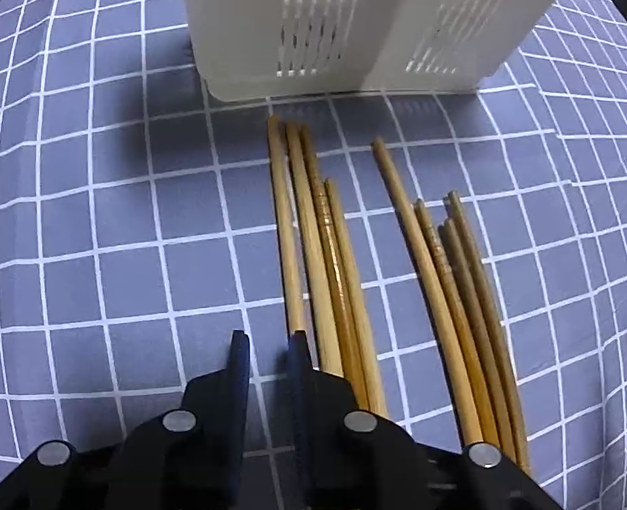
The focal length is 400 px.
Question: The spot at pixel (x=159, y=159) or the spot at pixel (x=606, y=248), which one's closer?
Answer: The spot at pixel (x=159, y=159).

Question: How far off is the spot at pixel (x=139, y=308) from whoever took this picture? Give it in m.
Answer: 0.139 m.

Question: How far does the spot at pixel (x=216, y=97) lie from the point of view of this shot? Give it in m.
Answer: 0.158 m.

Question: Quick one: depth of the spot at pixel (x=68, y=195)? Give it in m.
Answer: 0.143 m.

